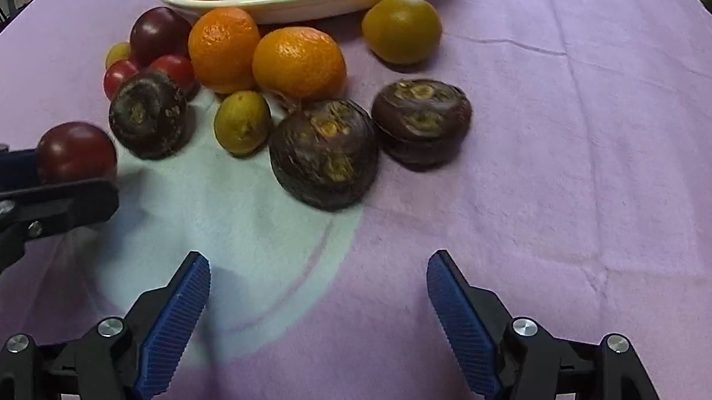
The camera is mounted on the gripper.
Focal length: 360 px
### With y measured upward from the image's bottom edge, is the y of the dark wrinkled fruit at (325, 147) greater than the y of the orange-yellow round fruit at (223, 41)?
no

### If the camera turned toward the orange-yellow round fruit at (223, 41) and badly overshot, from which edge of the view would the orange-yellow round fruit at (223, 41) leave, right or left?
right

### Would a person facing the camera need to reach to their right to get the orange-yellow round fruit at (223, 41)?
yes

